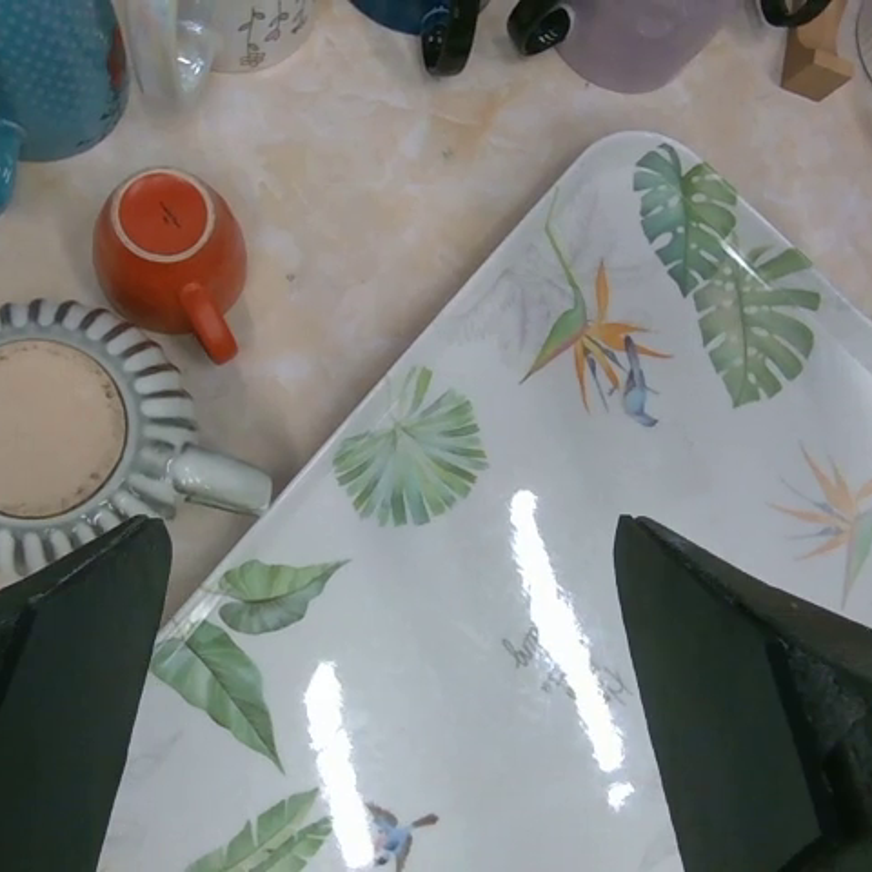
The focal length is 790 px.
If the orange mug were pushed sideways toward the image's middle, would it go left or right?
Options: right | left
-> right
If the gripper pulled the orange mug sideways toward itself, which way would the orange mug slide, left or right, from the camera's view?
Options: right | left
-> right
